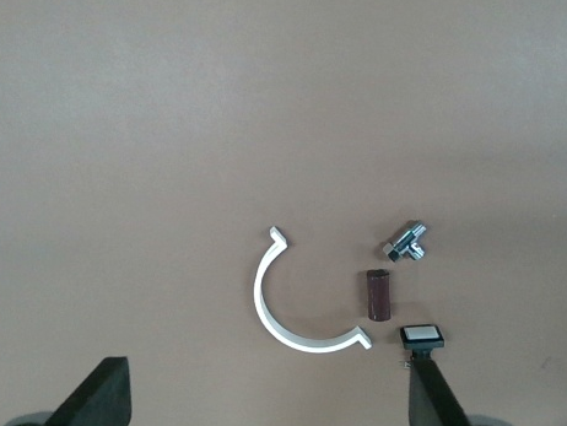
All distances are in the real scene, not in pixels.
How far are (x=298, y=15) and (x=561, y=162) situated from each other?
371 millimetres

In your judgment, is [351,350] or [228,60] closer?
[228,60]

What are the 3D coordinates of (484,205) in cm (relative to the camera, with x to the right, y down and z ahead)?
(25.5, -0.9, 59.4)

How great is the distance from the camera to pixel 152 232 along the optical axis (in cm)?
62.1

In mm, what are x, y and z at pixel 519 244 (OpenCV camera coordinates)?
(305, 41, 602)

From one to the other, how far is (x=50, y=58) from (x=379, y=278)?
486 millimetres

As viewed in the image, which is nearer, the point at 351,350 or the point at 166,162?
the point at 166,162

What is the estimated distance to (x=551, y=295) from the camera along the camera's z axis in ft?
2.012

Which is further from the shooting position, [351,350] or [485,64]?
[351,350]

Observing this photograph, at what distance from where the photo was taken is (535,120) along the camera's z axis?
569mm

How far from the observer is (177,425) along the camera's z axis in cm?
67.7

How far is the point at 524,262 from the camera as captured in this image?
60.6cm

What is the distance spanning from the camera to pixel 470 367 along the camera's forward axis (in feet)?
2.097

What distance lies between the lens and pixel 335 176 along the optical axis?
23.42 inches

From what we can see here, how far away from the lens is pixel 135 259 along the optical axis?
2.067 ft

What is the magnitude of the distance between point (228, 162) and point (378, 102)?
0.199 meters

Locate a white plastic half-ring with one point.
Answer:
(273, 323)

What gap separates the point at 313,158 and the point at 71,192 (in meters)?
0.312
